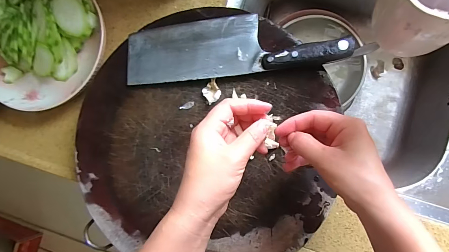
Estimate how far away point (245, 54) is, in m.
0.362
